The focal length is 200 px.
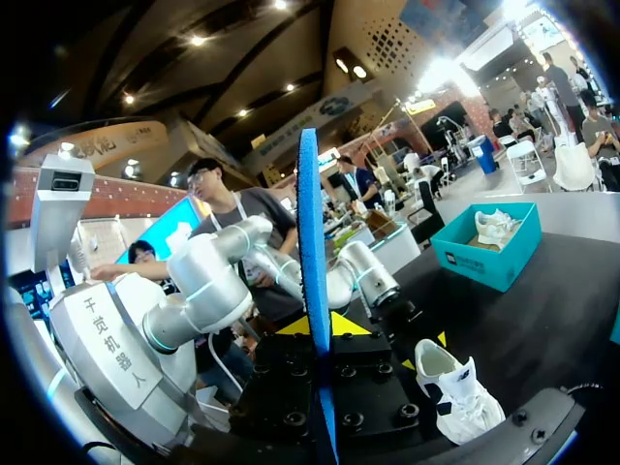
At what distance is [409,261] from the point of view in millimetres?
1468

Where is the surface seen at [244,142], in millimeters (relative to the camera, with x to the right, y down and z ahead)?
(-2884, -3465, 6427)

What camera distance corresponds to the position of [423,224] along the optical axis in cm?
211.8

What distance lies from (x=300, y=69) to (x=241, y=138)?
3.119m

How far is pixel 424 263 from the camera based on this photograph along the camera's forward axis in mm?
868

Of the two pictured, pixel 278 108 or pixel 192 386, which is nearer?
pixel 192 386

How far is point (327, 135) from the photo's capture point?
256.14 inches

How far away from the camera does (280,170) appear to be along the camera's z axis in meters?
6.726

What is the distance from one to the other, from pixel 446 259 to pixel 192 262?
804mm

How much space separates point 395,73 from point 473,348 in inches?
277.89

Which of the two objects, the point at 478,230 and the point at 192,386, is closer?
the point at 192,386

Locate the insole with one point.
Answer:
(310, 243)

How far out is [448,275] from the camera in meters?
0.675

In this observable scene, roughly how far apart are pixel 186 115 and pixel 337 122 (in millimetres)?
4790

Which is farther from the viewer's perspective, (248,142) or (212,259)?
(248,142)

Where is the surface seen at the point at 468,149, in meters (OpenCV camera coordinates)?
(4.548, -2.799, 4.800)

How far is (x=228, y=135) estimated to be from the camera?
5630 mm

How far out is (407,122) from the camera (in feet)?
17.625
